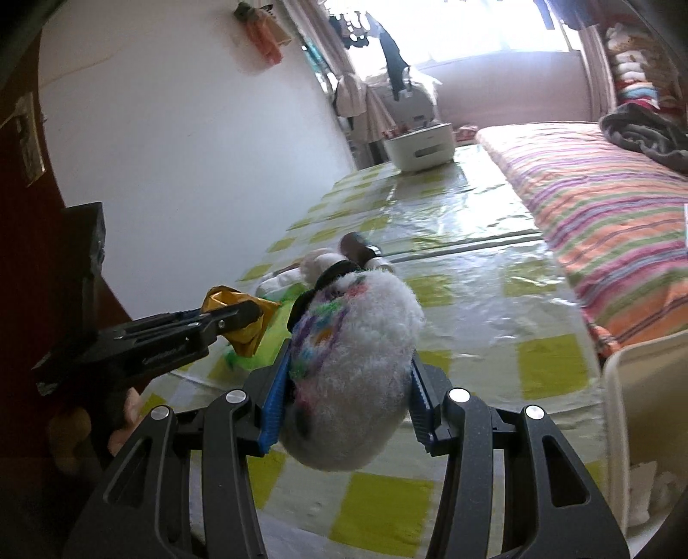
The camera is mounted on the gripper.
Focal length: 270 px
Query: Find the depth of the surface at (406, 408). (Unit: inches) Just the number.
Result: 3.6
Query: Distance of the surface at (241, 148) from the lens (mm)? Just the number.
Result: 796
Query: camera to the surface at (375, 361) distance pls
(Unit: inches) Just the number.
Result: 3.5
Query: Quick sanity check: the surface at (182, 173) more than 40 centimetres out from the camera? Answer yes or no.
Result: yes
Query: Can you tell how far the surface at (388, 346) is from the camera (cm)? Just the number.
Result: 9.1
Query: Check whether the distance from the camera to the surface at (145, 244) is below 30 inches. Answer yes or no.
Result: yes
